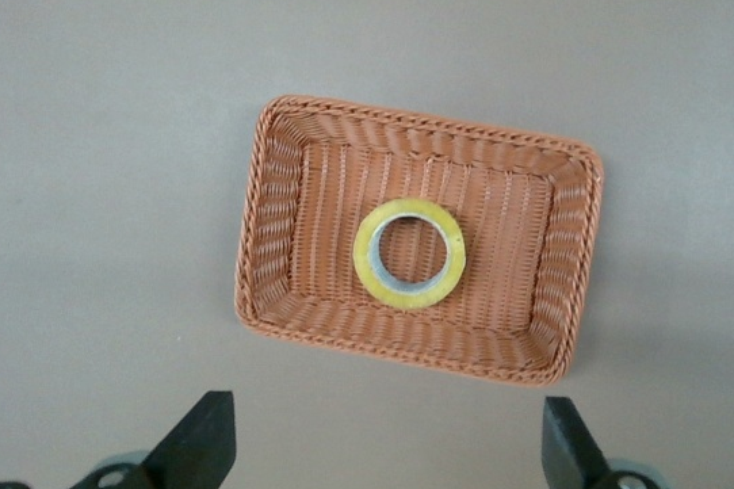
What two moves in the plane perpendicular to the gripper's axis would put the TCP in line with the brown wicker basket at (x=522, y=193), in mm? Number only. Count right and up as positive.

(+117, +63)

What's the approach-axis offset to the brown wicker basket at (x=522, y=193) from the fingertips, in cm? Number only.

41.1

